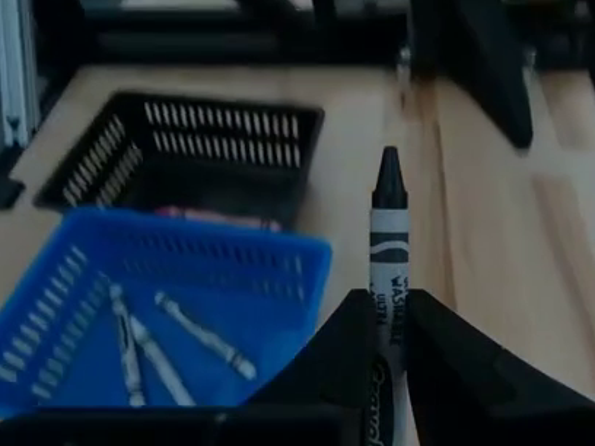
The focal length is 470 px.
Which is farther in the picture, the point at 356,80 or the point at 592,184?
the point at 356,80

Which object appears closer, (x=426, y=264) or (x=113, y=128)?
(x=426, y=264)

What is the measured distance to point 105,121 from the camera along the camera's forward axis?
0.341 m

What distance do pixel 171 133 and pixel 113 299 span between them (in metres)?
0.133

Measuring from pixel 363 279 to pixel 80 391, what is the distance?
0.172 metres

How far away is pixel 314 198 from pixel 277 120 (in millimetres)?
61

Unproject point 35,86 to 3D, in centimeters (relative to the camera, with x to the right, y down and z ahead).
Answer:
(-21.5, -11.3, 41.5)

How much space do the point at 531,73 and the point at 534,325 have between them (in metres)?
0.250

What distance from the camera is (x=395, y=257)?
9.8 centimetres

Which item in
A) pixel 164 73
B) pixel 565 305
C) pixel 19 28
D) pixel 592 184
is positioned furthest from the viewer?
pixel 164 73

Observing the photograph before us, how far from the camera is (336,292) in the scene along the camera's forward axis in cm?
29.4

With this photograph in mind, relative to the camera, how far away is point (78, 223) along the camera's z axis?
10.90 inches

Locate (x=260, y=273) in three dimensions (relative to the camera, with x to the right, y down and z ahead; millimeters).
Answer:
(-21, 29, 277)

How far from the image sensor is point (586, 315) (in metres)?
0.265

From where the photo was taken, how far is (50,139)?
0.412 metres

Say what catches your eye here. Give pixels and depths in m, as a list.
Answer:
- silver-grey crayon (385, 261): 0.098 m
- black tray (188, 152): 0.371 m

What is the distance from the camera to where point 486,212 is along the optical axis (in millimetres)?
319

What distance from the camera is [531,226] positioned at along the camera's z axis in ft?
1.011
